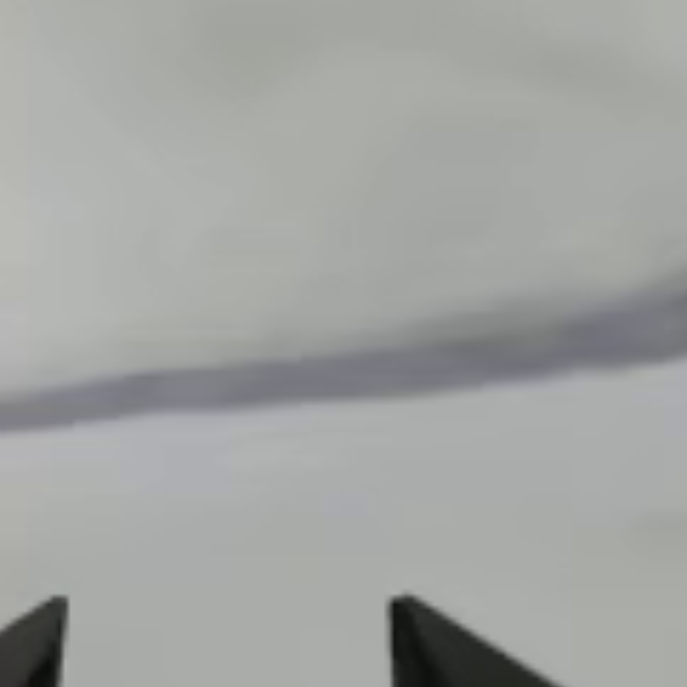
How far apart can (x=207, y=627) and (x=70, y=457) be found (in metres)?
0.054

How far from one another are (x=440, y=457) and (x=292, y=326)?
0.140ft

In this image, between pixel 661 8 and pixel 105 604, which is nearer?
pixel 661 8

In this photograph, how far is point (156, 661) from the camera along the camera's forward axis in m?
0.312

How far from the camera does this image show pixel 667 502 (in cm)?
24.3

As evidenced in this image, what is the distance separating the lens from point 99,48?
0.964 feet

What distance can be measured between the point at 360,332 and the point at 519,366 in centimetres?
3.5

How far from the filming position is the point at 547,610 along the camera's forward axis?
0.259 meters

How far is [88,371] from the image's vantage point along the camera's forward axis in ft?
1.017

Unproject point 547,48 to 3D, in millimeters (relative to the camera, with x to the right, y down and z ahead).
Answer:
(37, -53, 242)

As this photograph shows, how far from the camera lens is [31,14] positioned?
11.89 inches

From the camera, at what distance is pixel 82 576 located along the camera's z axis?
1.053 feet

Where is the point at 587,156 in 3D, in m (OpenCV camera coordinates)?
(0.044, -0.034, 0.241)

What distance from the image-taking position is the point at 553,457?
0.830 ft

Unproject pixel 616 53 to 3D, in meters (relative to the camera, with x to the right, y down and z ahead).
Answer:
(0.047, -0.051, 0.236)

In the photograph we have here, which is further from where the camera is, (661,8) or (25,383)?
(25,383)

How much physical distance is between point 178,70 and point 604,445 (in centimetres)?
12.1

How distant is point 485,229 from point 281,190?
0.047 m

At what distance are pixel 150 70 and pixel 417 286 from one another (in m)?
0.080

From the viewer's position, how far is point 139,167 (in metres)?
0.293
